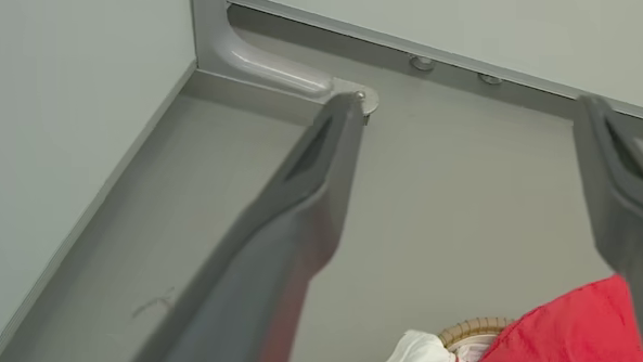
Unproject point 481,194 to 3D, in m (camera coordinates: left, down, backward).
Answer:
(-0.201, 0.019, -0.659)

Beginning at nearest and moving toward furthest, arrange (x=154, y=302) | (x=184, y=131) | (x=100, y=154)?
(x=100, y=154)
(x=154, y=302)
(x=184, y=131)

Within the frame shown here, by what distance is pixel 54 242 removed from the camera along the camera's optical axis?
0.483 meters

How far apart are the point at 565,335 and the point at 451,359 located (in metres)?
0.083

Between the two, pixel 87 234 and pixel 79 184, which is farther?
pixel 87 234

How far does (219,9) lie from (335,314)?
335 millimetres

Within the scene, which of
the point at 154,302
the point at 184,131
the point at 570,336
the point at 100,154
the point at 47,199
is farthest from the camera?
the point at 184,131

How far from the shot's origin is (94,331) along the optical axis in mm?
549

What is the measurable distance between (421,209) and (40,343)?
0.378 metres

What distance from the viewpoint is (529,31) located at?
2.046 ft

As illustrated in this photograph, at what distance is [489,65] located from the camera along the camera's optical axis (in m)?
0.682

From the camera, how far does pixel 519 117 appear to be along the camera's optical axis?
74.0cm

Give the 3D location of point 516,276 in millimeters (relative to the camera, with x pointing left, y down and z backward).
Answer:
(-221, 112, -600)

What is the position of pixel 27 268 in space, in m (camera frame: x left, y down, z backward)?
(0.209, 0.060, -0.458)

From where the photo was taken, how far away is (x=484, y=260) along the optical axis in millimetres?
611

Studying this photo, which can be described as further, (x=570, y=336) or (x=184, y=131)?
(x=184, y=131)

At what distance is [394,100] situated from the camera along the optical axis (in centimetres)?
73.6

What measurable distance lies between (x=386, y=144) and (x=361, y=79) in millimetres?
117

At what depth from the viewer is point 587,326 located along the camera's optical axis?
0.380 meters

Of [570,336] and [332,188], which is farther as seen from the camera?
[570,336]

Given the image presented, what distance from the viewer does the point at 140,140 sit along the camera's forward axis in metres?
0.570

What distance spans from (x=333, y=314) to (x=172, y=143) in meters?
0.270
